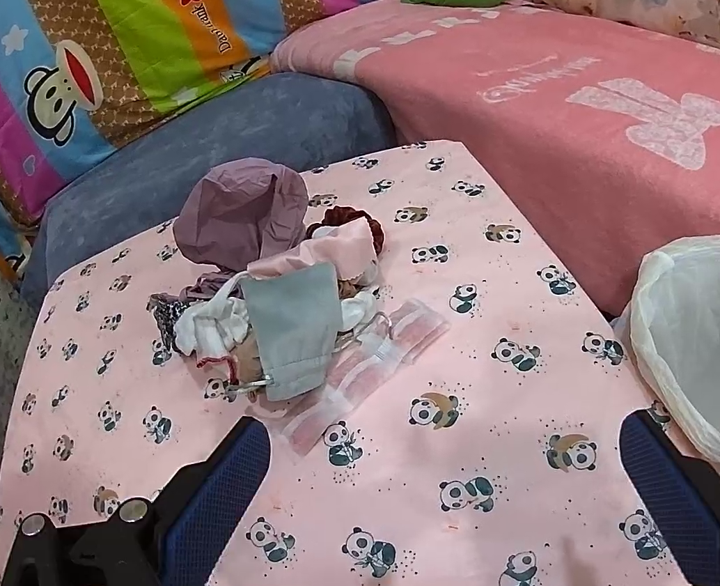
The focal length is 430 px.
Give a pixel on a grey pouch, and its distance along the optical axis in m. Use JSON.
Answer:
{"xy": [292, 325], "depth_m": 0.302}

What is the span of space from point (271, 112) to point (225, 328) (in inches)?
23.62

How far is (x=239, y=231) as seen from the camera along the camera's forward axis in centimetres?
38.7

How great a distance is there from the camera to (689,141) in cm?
38.5

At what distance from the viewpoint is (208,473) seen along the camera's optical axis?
0.289ft

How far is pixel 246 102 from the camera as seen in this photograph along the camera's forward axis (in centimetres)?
88.9

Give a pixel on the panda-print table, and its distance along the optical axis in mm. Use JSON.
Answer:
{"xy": [436, 499], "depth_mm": 251}

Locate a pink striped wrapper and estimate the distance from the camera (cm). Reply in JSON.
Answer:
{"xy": [360, 371], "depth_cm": 32.0}

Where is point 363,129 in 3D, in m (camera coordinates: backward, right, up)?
(-0.801, -0.003, 0.319)

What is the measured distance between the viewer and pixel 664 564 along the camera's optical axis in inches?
6.85

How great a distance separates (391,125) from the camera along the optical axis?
2.720 feet

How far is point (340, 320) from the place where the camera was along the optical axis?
0.335 metres

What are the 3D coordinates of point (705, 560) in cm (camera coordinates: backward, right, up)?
(-5.0, 6.3, -5.3)

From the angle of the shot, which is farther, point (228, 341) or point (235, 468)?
point (228, 341)

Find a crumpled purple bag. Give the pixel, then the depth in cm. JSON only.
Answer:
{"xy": [238, 210], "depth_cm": 35.9}

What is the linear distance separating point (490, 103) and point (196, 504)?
1.912ft

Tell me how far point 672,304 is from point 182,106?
1059 mm

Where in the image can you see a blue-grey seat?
(214, 158)

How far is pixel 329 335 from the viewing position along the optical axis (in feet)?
1.066

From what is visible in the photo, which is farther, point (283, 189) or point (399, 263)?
point (399, 263)

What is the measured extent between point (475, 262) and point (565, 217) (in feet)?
0.687

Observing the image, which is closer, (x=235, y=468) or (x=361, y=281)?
(x=235, y=468)
